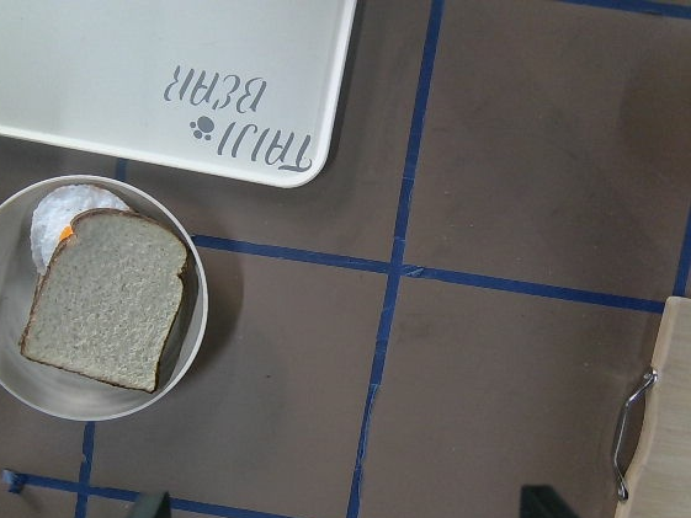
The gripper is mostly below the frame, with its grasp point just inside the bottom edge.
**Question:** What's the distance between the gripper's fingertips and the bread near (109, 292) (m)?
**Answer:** 0.348

